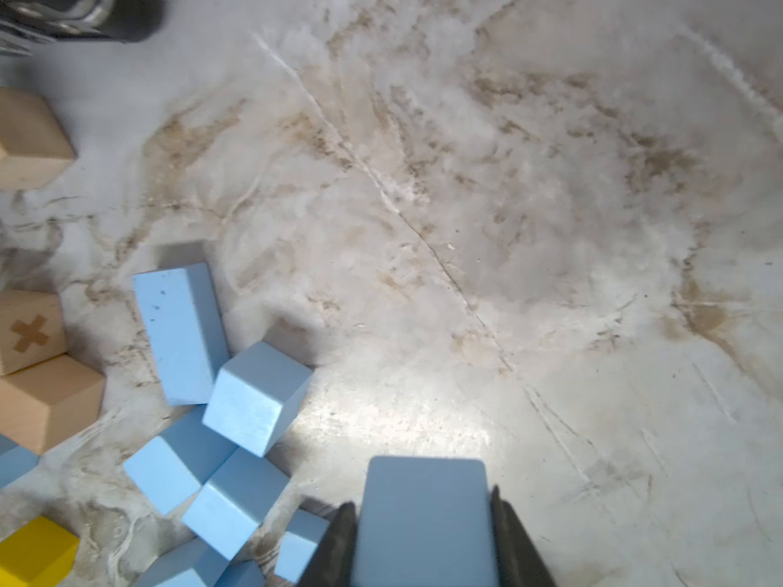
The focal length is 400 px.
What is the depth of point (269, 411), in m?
0.166
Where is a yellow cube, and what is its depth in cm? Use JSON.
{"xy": [25, 566], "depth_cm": 22.1}
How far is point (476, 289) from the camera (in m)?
0.170
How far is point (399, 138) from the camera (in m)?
0.162
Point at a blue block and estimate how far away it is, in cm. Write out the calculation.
Position in the image: (175, 295)
Endpoints: (169, 269), (200, 404)
Span in pixels = √((200 - 169)² + (404 - 269)²) = 139 px
True span ≈ 6.0 cm
Distance = focal length × true span / span in pixels = 400 × 6.0 / 139 = 17.3 cm
